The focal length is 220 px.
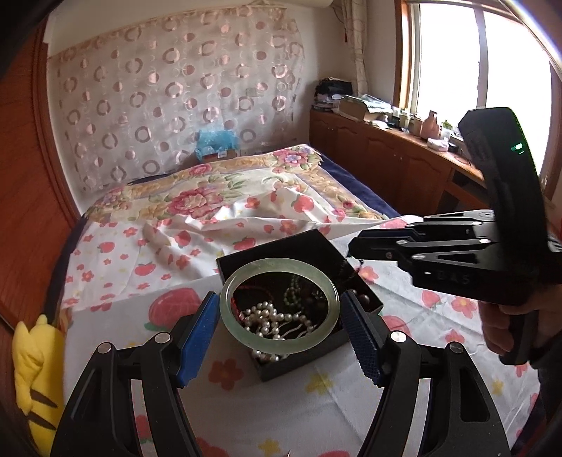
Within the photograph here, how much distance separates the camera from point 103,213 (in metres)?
0.80

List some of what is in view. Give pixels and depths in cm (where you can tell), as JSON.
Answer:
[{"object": "jade bangle", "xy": [279, 346]}, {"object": "black box", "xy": [316, 248], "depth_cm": 26.5}]

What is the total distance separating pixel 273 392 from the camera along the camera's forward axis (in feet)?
0.56

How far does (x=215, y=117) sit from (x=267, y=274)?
1.87 meters

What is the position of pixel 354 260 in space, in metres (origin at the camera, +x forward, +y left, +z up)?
(0.301, -0.107, -0.031)

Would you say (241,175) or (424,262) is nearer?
(424,262)

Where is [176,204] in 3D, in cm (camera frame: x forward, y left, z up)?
(93.7, 49.6, 16.4)

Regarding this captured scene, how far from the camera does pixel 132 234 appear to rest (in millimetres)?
746

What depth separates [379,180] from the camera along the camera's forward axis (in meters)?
1.48

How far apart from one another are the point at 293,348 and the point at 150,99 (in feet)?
6.48

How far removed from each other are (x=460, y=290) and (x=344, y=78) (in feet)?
7.72

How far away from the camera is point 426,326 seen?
21.1cm

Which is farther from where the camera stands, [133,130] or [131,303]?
[133,130]

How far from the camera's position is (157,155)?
62.20 inches

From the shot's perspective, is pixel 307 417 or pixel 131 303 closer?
pixel 307 417

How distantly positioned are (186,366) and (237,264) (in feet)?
0.56

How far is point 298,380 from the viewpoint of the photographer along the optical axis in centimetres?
17.8

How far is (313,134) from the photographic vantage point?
2.03m
